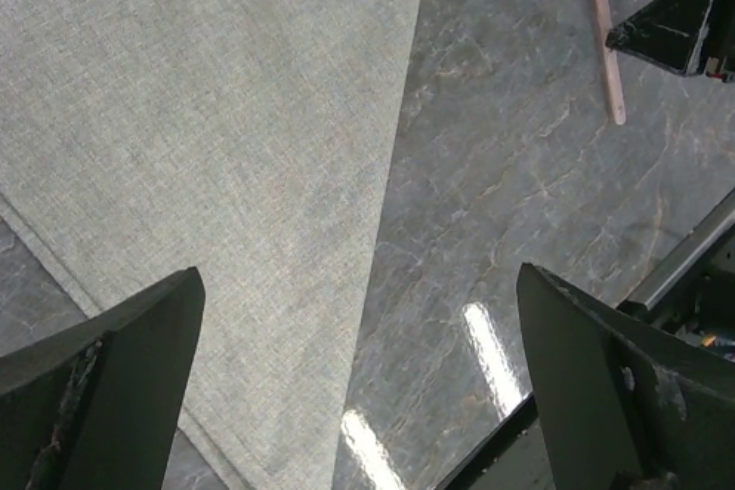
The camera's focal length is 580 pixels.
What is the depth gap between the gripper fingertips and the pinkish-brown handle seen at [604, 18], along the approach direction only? approx. 31.4 cm
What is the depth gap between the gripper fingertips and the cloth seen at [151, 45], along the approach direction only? approx. 14.9 cm
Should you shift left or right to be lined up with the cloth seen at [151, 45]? left
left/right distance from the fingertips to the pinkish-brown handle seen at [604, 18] right: 18.7 cm
